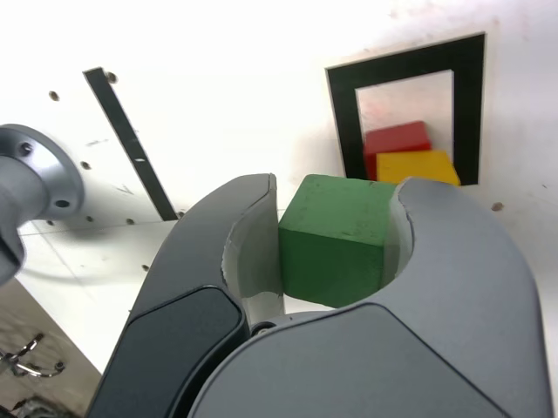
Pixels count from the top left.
Estimate the distance from the camera to the spot at pixel column 89, row 376. Answer in mm. -> 2311 millimetres.
In the actual world, the green cube seen at column 336, row 239 is how far from the spot at pixel column 85, row 255? Answer in mm. -> 391 millimetres.
Which is farther from the spot the photo was taken from, the green cube seen at column 336, row 239 or the spot at pixel column 182, row 200? -> The spot at pixel column 182, row 200.
camera to the spot at pixel column 442, row 117 distance pls
Answer in mm. -> 235 millimetres.
distance the spot at pixel column 51, row 328 and the spot at pixel column 256, row 74
Answer in mm. -> 2399 millimetres.
